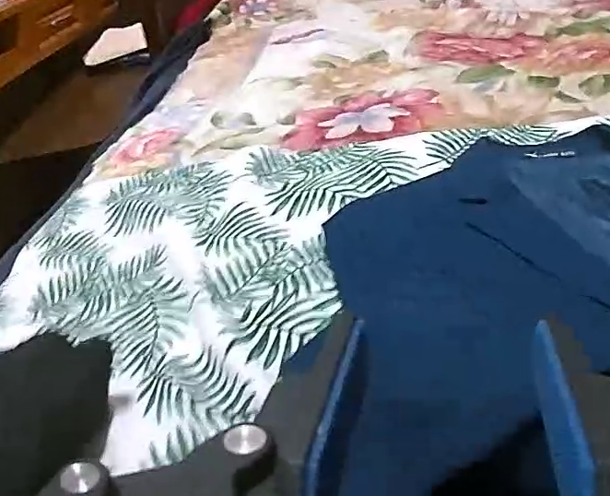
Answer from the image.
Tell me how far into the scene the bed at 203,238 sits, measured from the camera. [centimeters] 53.9 cm
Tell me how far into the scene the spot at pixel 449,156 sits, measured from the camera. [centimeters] 57.6 cm
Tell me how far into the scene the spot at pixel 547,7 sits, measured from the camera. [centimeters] 107.9 cm
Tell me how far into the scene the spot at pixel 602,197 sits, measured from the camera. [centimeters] 43.5 cm
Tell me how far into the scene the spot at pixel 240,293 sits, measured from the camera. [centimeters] 45.8 cm
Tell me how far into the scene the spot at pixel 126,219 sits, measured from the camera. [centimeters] 60.6 cm
